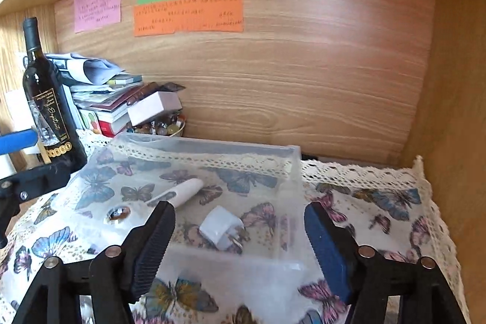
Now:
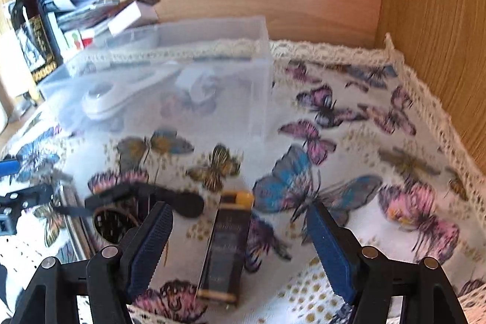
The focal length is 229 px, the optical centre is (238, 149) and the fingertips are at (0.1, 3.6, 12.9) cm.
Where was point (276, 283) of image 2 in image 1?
out of view
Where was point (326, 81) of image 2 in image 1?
[351, 221]
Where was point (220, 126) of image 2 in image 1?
[244, 276]
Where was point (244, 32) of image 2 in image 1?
[275, 153]
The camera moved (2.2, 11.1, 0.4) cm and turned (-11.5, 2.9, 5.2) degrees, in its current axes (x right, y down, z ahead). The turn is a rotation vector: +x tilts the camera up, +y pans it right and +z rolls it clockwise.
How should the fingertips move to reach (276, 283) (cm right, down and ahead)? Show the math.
Same point in image 1: out of view, so can't triangulate
Depth by eye ~ 11.1 cm
Right of the camera ~ 2.1 cm
Down from the camera ~ 7.5 cm
Offset = (right, down, depth) - fingertips = (2.1, 7.5, 11.1) - (0.1, 3.6, 12.9) = (2.0, 3.9, -1.8) cm
Between the fingers? no
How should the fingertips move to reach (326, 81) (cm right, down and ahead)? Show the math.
Same point in image 1: (351, 221)
Lens distortion: too large to triangulate
Depth by eye ~ 27.7 cm
Right of the camera ~ 11.5 cm
Down from the camera ~ -9.0 cm
Offset = (right, down, depth) - fingertips = (11.5, -9.0, 27.7) - (0.1, 3.6, 12.9) = (11.4, -12.6, 14.8) cm
Between the fingers? no
